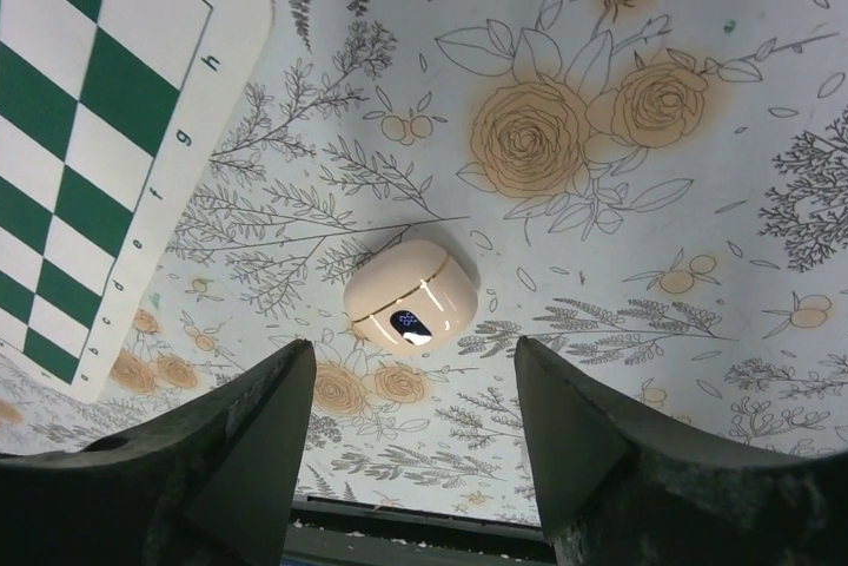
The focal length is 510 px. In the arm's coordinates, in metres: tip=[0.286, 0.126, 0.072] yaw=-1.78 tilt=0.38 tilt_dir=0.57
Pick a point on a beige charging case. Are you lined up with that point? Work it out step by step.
Beige charging case: pixel (409, 300)
Spot straight below the gripper: (456, 250)
Error right in the image ≈ -0.015 m
Error up in the image ≈ -0.016 m
Image right, in the arm's axes = (cos(yaw), sin(yaw)) = (cos(-1.78), sin(-1.78)) = (-0.208, -0.978)
Image up, in the arm's axes = (-sin(yaw), cos(yaw)) = (0.978, -0.208)
Move = error right × image right + error up × image up = -0.015 × (-0.208, -0.978) + (-0.016) × (0.978, -0.208) = (-0.013, 0.018) m
Goal = tip + move = (0.286, 0.126) + (-0.013, 0.018) = (0.273, 0.144) m
Length of the move = √((-0.013)² + 0.018²) = 0.022 m
Lined up (within 0.02 m)? 0.022 ≥ 0.02, so no
